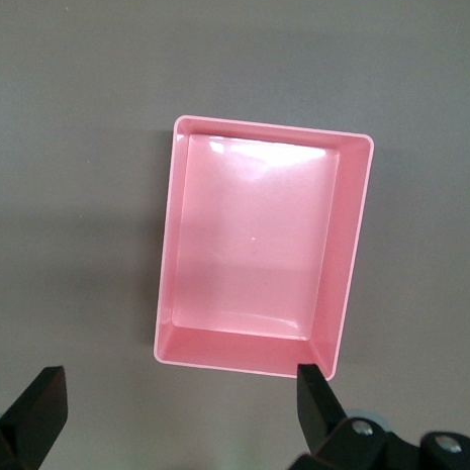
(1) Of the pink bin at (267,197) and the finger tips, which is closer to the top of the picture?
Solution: the pink bin at (267,197)
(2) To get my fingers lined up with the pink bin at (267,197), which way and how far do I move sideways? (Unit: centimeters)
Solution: 10.3 centimeters to the right
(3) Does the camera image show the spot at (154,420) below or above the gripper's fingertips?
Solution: below
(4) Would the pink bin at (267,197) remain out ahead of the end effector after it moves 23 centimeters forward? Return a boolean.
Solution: true
